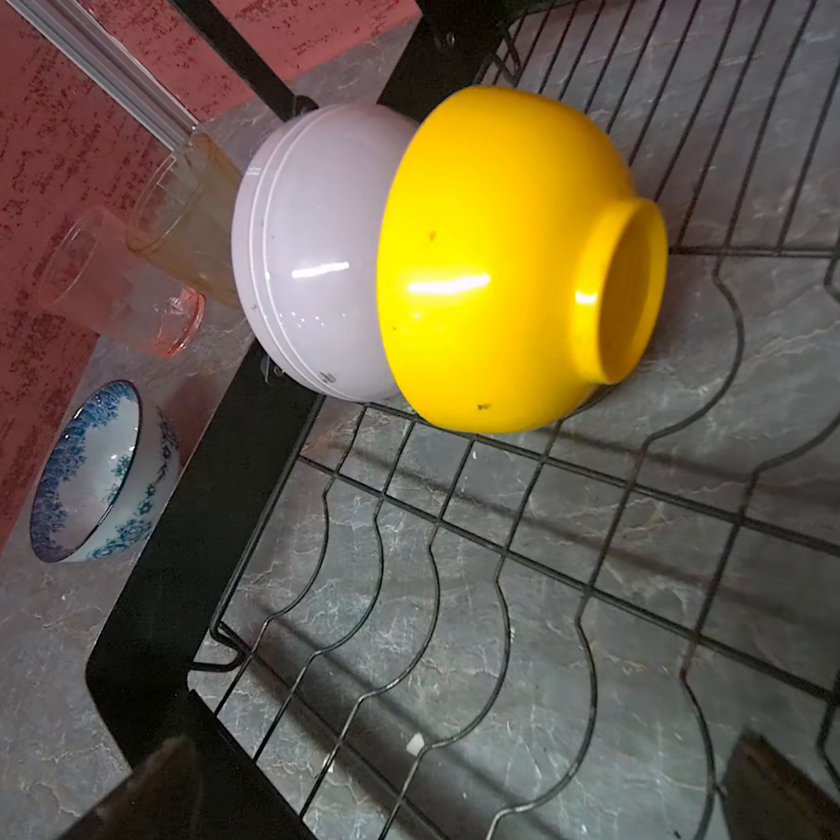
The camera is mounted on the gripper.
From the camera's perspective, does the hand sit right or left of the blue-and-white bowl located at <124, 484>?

right

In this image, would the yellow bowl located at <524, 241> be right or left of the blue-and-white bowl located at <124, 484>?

right

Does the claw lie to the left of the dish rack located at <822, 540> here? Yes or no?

yes

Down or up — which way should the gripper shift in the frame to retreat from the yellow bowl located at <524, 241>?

down

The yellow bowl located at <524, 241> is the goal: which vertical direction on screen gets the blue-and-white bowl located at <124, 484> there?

up

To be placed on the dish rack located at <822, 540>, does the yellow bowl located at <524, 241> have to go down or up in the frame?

down

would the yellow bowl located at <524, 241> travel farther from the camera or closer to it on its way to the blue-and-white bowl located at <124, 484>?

farther

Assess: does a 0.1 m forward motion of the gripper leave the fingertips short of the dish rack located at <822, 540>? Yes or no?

no

